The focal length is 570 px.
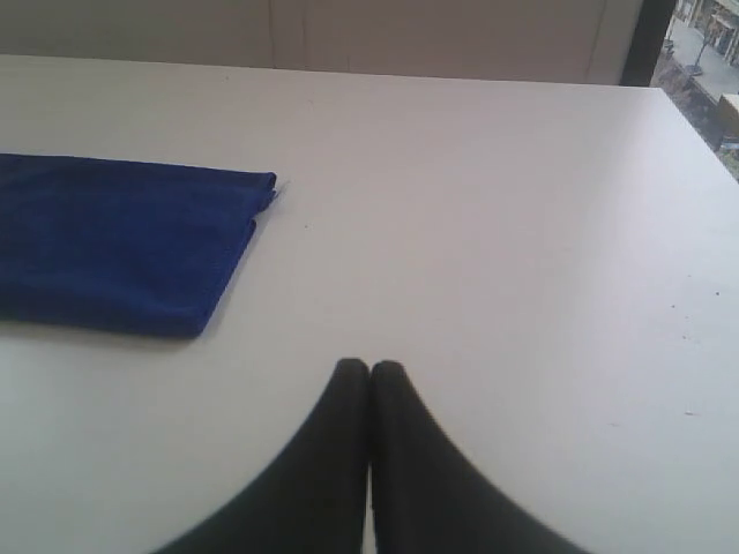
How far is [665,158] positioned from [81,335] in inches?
19.48

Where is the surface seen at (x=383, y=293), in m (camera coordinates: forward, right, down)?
(0.372, 0.011, 0.028)

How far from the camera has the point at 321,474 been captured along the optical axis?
0.244ft

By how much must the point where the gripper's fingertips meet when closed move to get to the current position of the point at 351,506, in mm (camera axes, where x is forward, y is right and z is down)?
(-52, -1, -1)

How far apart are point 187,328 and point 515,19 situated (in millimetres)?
724

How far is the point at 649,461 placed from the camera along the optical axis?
0.901 feet

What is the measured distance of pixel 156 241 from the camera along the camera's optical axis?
40.9 cm

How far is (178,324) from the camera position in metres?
0.34

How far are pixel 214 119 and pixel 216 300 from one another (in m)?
0.29

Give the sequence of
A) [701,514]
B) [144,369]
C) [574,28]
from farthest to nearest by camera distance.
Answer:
1. [574,28]
2. [144,369]
3. [701,514]

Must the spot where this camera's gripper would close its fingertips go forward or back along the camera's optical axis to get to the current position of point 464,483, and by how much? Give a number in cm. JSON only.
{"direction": "back", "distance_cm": 4.6}

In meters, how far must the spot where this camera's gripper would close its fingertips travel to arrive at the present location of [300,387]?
0.20

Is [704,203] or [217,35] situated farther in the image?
[217,35]

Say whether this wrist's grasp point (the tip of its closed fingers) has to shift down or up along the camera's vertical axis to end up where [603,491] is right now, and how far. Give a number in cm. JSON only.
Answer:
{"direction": "down", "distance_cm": 7.8}

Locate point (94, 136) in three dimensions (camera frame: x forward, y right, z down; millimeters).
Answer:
(559, -266, -111)

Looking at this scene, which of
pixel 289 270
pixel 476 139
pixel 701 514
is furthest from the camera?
pixel 476 139

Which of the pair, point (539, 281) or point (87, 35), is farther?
point (87, 35)

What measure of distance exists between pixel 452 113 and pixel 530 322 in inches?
12.38

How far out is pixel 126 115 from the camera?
599 mm

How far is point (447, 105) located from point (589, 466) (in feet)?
1.43

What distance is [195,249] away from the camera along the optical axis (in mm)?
402

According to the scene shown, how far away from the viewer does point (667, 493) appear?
26.1 centimetres

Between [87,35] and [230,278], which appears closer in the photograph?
[230,278]

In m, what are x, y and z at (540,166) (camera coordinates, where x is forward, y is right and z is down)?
(0.510, 0.155, -0.075)

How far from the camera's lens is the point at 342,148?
53.9 centimetres

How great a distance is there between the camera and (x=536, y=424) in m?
0.29

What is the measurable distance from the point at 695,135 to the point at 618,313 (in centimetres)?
29.9
